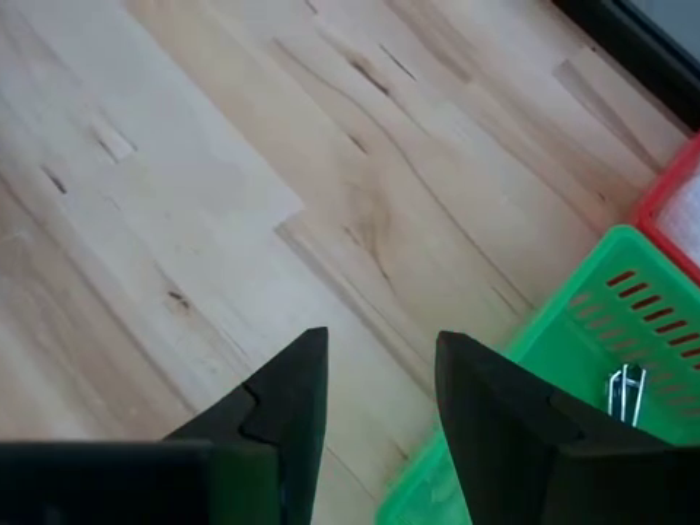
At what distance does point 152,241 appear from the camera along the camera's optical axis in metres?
0.208

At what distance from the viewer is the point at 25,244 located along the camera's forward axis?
19.6 cm

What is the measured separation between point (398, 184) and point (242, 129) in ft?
0.273

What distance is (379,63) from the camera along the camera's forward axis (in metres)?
0.268

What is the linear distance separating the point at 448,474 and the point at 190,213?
0.529 ft

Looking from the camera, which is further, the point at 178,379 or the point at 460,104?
the point at 460,104

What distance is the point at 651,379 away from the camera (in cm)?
22.4

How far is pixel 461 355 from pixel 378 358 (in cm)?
12.5

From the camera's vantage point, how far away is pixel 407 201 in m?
0.242

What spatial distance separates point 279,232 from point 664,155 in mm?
237

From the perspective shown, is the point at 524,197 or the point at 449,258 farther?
the point at 524,197

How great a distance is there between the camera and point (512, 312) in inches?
9.19

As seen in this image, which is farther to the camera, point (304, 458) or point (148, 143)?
point (148, 143)

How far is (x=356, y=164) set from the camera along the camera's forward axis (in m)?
0.244

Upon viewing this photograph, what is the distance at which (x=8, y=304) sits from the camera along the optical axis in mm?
187

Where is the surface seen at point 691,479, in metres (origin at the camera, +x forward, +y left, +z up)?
(0.039, -0.028, -0.018)

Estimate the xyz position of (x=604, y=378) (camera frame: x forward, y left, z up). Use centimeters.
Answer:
(22.8, -12.1, -5.5)

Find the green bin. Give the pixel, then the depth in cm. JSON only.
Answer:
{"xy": [659, 371], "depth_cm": 21.7}
